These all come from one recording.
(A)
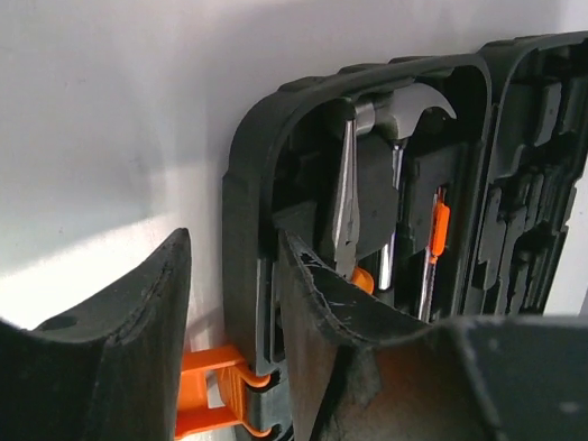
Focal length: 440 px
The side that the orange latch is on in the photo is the left.
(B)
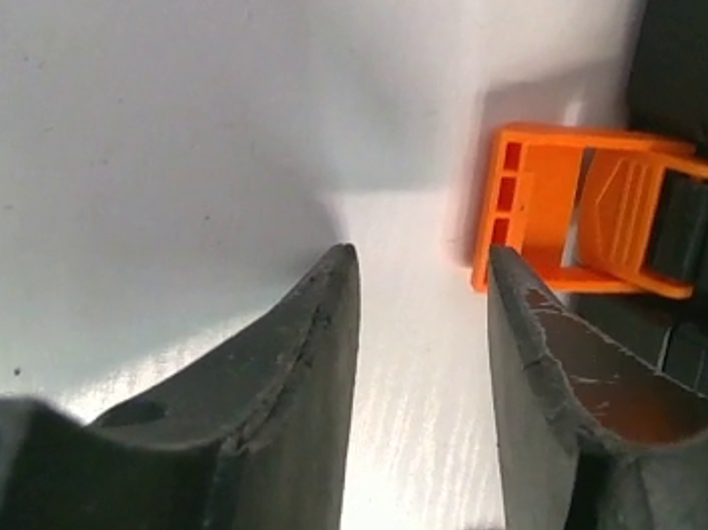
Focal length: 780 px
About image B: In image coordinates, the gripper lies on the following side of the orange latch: left.
